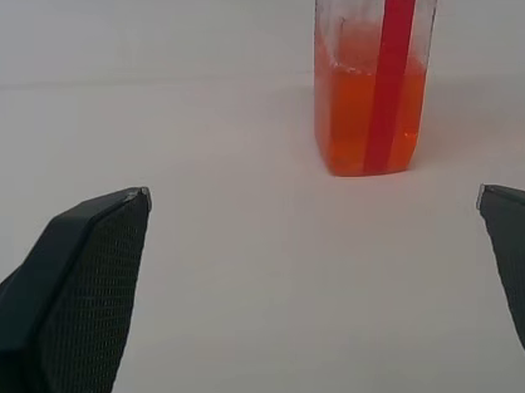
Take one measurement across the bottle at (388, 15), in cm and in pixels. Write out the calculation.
Actual size ≈ 4.8 cm
Edges: (315, 15), (433, 15)
Apparent size = 433 - 315 = 118 px
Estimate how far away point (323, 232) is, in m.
0.200
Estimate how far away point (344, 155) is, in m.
0.224
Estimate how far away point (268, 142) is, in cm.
25.4
